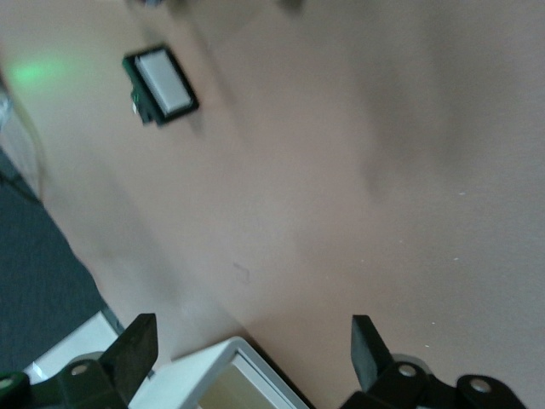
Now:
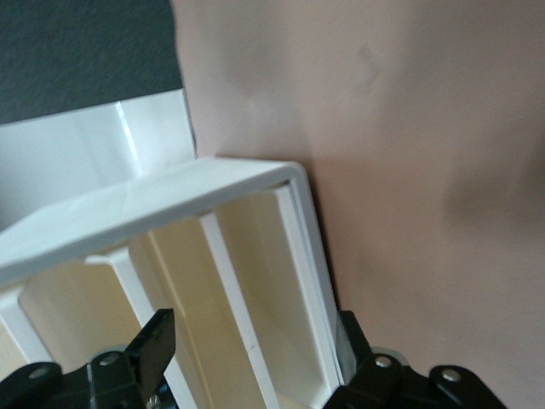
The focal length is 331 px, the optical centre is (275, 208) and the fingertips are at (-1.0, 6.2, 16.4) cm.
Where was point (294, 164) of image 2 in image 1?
[235, 338]
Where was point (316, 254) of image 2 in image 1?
[288, 395]
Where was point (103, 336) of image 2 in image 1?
out of view
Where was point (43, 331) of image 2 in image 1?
out of view
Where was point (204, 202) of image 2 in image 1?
[189, 403]
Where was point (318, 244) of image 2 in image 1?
[285, 387]
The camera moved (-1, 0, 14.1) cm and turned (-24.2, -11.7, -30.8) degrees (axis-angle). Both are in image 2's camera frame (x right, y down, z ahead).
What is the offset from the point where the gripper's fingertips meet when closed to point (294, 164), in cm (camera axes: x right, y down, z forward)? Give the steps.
Match in image 1: (235, 338)
Lens distortion: small
Corrected for the turn = (235, 338) rotated by (24.2, 11.7, 30.8) degrees = (280, 179)
Shift in y = 179 - 164 = 15 px
Pixels from centre = 179 - 208 = -29 px
Depth = (focal length · move down - pixels from centre · move ahead) / shift = (331 · 0 - (-29) · 14.1) / 15 = (0 - (-408.9)) / 15 = 408.9 / 15 = 27.3 cm
Right of the camera = (x - centre x) · depth / focal length = (294 - 275) · 27.3 / 331 = 1.6 cm
Down from the camera = (y - centre y) · depth / focal length = (164 - 208) · 27.3 / 331 = -3.6 cm
From the fingertips = (right, down, depth) - fingertips = (1.6, -3.6, 27.3) - (-1.0, 6.2, 16.4) = (2.6, -9.8, 10.9) cm
Between the fingers? no
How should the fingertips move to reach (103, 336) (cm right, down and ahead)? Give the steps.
Match in image 1: out of view, so can't triangulate
Estimated depth ≈ 28.4 cm
Right of the camera ≈ -14.9 cm
Down from the camera ≈ 11.1 cm
From the fingertips = (right, down, depth) - fingertips = (-14.9, 11.1, 28.4) - (-1.0, 6.2, 16.4) = (-13.9, 4.9, 12.0) cm
Between the fingers? no
